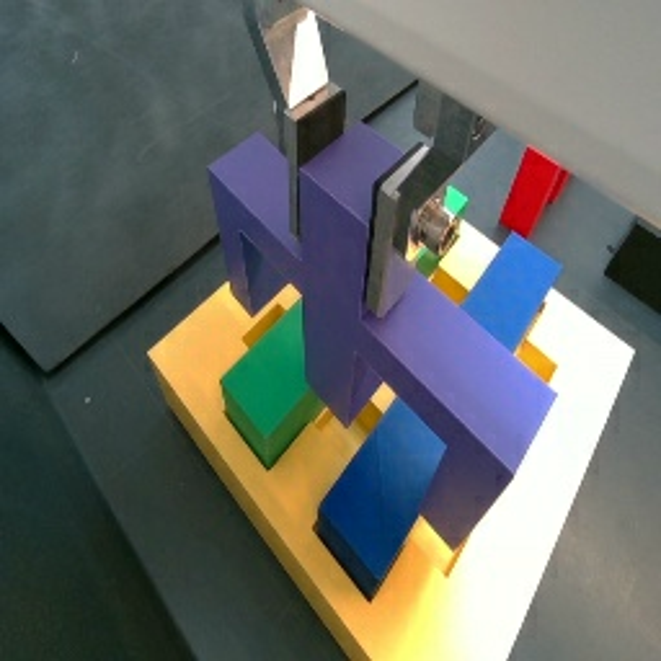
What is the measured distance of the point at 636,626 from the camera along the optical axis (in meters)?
0.24

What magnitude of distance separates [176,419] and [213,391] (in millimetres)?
65

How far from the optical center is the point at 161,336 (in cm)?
32.5

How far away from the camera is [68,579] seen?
0.17 m

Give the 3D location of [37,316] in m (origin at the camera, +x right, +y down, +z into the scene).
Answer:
(-0.208, -0.009, 0.292)

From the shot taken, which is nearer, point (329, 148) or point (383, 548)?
point (329, 148)

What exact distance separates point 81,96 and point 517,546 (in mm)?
370

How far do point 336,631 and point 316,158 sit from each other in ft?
0.60

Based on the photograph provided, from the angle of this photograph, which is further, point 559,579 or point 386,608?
point 559,579

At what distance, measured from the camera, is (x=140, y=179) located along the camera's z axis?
0.33 meters

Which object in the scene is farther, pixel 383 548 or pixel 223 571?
pixel 223 571

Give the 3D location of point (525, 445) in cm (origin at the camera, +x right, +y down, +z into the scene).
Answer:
(6.4, 2.6, 12.6)

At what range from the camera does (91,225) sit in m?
0.31

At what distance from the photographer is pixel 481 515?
0.15 meters

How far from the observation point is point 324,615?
0.22 m

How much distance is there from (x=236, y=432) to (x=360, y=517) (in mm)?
85

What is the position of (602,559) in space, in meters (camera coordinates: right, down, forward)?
(0.183, 0.111, 0.262)

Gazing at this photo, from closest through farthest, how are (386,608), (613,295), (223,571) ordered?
(386,608), (223,571), (613,295)

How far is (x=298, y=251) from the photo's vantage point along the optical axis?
0.16 metres

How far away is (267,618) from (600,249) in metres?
0.39

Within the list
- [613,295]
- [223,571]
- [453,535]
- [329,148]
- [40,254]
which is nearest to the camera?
[329,148]

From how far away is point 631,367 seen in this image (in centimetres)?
33.2
